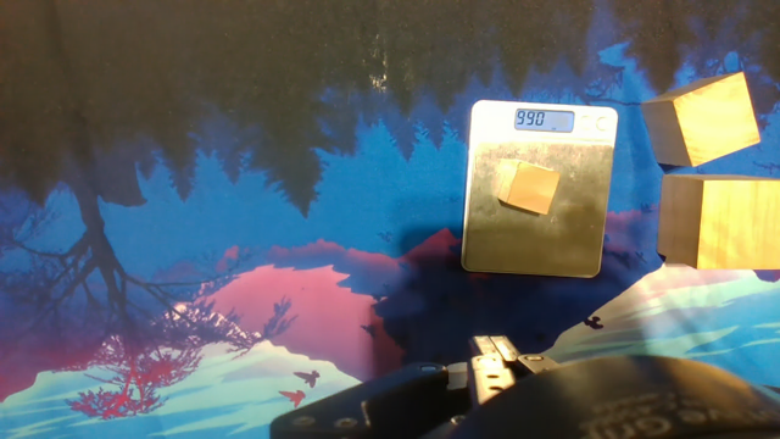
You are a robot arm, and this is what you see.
- the scale near (540, 144) breadth: 0.10 meters.
- the cube near (700, 117) camera depth: 0.36 meters.
- the scale near (540, 144) camera distance: 0.40 meters.
